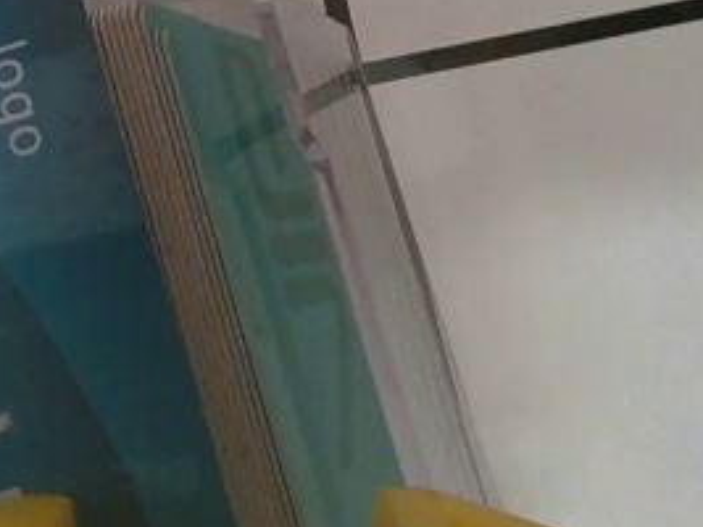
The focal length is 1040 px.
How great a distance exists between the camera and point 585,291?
179 mm

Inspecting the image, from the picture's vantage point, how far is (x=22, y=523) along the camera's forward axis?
0.269 ft

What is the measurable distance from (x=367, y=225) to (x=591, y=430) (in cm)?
4.9

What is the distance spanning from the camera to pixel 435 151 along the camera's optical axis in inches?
6.98

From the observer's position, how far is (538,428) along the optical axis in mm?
176

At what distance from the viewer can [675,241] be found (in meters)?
0.182

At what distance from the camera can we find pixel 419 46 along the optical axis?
178 millimetres

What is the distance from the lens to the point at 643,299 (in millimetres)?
180

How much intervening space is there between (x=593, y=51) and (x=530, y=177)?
0.082 ft

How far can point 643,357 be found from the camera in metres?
0.180

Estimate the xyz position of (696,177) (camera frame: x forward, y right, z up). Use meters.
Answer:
(0.183, 0.057, 0.015)

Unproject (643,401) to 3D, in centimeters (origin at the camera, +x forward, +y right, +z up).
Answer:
(17.9, 4.6, -2.2)

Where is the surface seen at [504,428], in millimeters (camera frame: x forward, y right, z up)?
(176, 24, -26)

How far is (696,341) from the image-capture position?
181 millimetres
